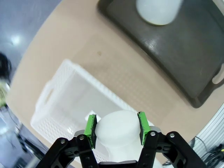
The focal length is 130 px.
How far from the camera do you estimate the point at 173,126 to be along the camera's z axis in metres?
0.335

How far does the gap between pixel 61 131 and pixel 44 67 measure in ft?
0.632

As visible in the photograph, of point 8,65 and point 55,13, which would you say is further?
point 8,65

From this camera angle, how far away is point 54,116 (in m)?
0.346

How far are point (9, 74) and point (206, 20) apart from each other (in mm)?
1787

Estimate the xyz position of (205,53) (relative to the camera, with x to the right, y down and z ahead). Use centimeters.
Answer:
(26.7, -9.2, 28.2)

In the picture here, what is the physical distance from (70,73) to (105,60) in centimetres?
9.6

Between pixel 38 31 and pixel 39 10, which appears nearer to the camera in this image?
pixel 38 31

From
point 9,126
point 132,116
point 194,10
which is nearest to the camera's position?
point 132,116

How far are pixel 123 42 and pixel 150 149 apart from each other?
0.260m

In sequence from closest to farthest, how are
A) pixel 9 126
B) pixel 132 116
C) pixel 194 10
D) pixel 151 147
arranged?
pixel 151 147 → pixel 132 116 → pixel 194 10 → pixel 9 126

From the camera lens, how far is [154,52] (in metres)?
0.292

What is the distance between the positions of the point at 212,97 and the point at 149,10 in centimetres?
32.1

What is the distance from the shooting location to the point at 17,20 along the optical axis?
103.2 centimetres

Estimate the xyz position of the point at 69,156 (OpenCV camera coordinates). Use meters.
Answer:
(-0.038, 0.064, 0.097)

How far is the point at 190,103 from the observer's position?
0.960 ft

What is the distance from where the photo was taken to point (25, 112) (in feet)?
1.159

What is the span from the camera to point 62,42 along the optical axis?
11.88 inches

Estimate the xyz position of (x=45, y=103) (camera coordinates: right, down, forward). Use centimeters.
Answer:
(-16.5, 4.4, 28.5)

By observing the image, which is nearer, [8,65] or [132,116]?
[132,116]

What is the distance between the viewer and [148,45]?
0.948 ft

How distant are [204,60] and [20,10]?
1721mm

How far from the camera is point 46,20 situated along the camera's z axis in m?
0.290
